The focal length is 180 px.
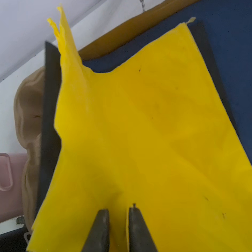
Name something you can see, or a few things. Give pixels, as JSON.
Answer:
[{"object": "yellow sheet", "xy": [140, 140]}]

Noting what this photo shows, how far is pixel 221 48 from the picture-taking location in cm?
16.8

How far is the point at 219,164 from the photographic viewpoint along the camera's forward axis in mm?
158

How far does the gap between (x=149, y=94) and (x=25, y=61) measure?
0.31 m

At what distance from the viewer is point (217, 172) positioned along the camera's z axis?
0.518 feet

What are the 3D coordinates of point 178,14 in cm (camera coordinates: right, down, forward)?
(5.5, -11.0, 18.6)

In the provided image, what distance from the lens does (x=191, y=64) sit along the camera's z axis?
0.17 metres

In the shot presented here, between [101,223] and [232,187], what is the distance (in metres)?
0.12

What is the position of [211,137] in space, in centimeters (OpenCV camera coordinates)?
(7.4, 0.9, 16.2)

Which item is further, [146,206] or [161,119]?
[161,119]

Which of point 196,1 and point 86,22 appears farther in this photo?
point 86,22

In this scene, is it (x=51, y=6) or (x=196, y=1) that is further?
(x=51, y=6)

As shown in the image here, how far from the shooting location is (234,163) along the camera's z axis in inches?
6.09

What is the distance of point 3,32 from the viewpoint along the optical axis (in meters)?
0.31

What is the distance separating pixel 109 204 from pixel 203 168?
100 millimetres

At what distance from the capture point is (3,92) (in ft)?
1.22

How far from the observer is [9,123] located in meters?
0.35

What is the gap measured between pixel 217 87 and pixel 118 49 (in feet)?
0.39
